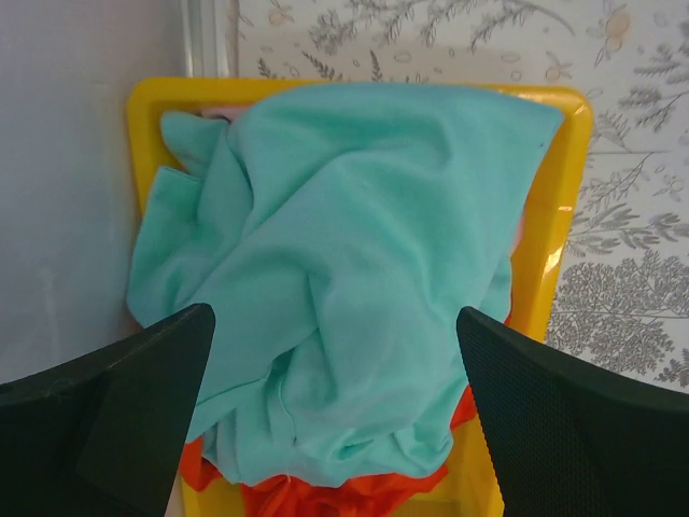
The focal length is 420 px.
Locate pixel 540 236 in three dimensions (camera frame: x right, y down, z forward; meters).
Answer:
(0.119, -0.015, 0.243)

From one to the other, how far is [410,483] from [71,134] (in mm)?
324

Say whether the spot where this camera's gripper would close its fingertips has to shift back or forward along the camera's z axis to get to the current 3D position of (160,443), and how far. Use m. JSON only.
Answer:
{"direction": "back", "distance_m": 0.042}

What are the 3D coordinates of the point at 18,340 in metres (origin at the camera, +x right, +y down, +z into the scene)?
(-0.137, 0.034, 0.181)

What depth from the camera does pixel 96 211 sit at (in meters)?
0.228

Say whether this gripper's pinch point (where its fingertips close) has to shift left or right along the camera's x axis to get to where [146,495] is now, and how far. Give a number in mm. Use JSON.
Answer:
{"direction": "left", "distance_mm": 44}

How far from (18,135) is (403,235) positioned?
0.558 ft

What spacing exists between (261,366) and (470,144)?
0.154 metres

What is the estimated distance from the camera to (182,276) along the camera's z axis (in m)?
0.222

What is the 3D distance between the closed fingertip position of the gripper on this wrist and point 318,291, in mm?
53

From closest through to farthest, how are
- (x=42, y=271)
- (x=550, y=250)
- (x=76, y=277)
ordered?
(x=42, y=271) < (x=76, y=277) < (x=550, y=250)

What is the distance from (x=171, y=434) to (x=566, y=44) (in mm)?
296

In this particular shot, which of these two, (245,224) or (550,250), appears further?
(550,250)

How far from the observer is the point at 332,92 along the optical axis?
0.659ft

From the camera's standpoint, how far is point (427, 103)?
195 mm

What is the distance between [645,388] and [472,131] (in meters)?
0.146

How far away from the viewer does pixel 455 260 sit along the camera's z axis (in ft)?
0.662

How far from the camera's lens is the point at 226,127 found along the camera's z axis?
0.735 ft

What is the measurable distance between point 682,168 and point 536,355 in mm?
272

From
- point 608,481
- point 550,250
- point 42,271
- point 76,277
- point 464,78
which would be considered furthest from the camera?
point 464,78

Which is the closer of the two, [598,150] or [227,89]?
[227,89]

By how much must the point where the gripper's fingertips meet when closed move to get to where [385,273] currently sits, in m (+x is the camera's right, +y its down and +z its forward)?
(0.024, -0.013, 0.046)

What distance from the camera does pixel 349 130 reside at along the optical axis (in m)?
0.203

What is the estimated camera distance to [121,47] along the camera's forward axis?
0.772 ft

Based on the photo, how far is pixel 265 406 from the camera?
248 millimetres

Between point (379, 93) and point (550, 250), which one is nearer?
point (379, 93)

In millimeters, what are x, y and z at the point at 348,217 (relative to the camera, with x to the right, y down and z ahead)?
(6, -21, 192)
